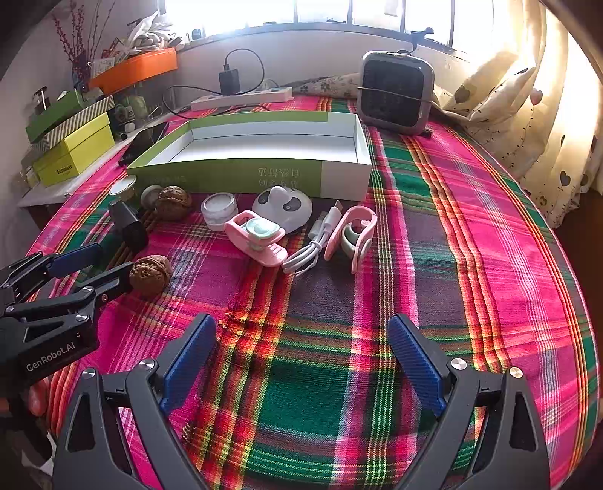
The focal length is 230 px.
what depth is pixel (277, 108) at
39.5 centimetres
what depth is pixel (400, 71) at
23.2 centimetres
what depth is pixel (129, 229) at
13.8 centimetres
